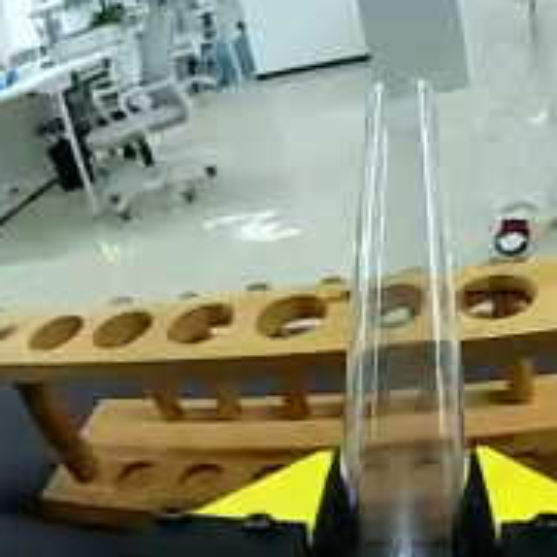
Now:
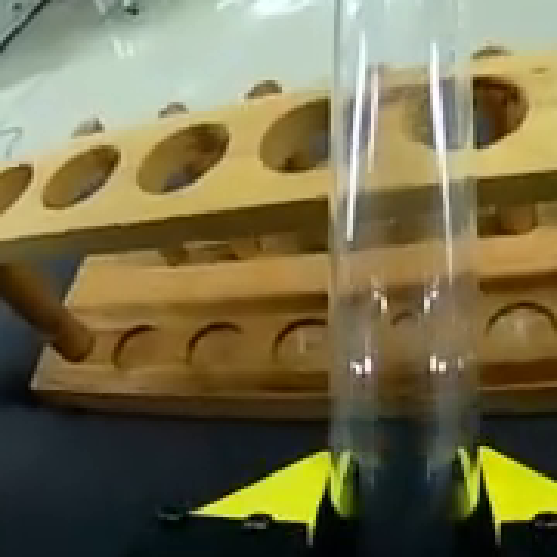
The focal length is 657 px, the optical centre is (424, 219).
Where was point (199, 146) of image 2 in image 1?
[211, 319]
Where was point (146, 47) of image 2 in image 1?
[135, 253]
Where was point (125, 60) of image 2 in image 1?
[113, 261]
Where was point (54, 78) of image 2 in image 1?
[42, 268]
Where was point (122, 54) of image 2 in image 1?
[110, 255]
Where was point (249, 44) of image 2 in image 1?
[234, 261]
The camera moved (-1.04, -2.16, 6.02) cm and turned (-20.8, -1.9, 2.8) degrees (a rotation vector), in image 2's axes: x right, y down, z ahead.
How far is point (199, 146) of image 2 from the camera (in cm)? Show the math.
Same point in image 1: (211, 319)
Lens distortion: too large to triangulate
Estimated depth ≈ 13.7 cm
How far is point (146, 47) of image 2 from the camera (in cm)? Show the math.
Same point in image 1: (135, 253)
Lens distortion: too large to triangulate
Estimated depth ≈ 234.3 cm
